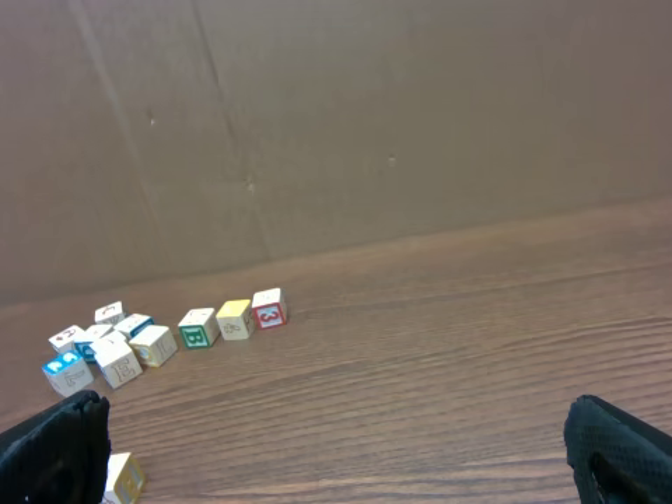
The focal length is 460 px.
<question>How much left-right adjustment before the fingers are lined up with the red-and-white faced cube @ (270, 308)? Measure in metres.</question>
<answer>left 0.085 m</answer>
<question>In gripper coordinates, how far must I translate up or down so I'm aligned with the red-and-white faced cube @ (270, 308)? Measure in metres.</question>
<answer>down 0.184 m</answer>
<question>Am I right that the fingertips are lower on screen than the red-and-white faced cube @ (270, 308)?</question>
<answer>yes</answer>
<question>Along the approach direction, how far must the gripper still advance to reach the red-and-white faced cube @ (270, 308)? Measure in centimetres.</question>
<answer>33.9 cm</answer>
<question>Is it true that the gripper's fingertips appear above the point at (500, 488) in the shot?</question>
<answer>yes</answer>
